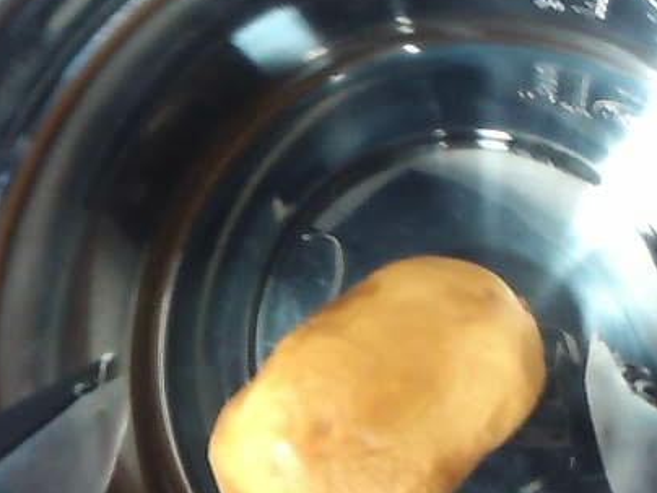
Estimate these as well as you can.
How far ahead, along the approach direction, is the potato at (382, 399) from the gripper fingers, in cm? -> Around 2.1 cm.
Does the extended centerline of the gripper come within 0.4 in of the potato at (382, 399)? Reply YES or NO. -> NO.
